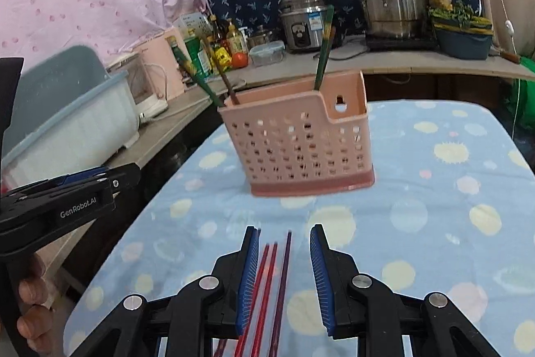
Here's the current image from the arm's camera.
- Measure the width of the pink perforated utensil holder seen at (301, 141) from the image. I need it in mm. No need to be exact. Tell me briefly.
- Looks like 178 millimeters.
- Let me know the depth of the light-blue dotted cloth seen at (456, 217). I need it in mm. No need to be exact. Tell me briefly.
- The depth is 250 millimeters.
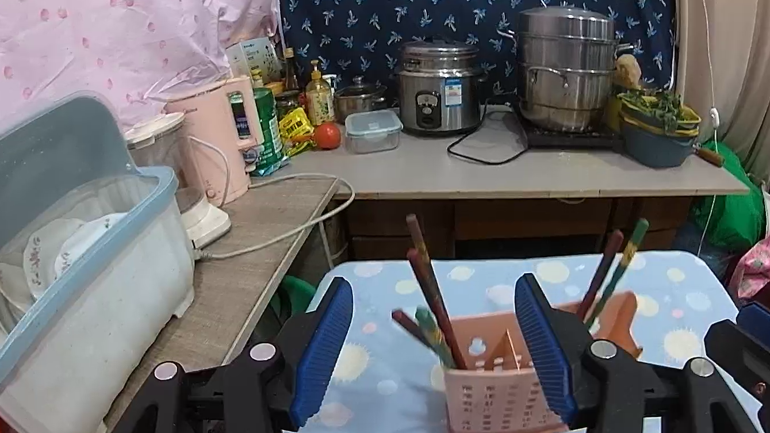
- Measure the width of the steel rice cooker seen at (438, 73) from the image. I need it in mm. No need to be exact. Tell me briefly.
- Looks like 223 millimeters.
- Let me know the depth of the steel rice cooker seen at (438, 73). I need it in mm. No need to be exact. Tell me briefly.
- The depth is 920 millimeters.
